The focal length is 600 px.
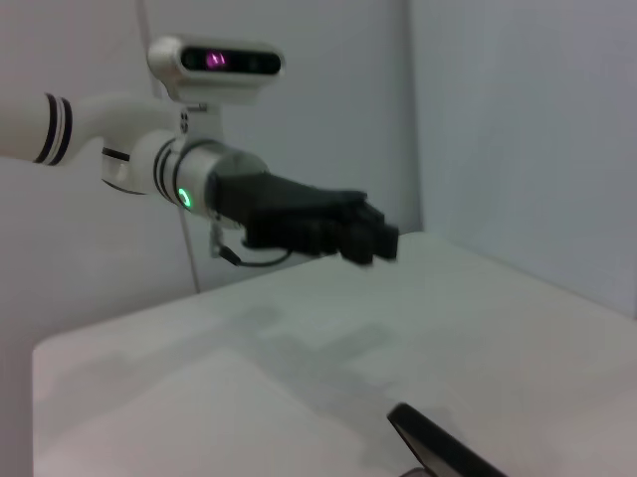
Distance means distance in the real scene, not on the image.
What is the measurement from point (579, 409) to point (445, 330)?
0.573 ft

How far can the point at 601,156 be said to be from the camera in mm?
667

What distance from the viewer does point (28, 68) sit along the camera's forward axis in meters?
0.734

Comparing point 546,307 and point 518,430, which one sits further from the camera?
point 546,307

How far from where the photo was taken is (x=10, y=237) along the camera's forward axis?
784 millimetres

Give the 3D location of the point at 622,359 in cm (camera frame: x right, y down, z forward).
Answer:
(28.6, 11.5, 58.5)

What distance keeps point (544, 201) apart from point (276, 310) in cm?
36.3

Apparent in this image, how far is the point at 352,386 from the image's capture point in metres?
0.580

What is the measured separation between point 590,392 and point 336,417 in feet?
0.746

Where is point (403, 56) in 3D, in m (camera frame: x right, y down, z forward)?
(0.125, -0.293, 0.963)

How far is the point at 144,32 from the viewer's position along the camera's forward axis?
77.8cm

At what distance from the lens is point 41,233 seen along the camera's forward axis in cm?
79.9

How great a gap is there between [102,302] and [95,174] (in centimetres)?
18.6

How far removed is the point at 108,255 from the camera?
84.8cm

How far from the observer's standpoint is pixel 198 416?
0.559 metres

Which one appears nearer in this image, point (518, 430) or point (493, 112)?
point (518, 430)
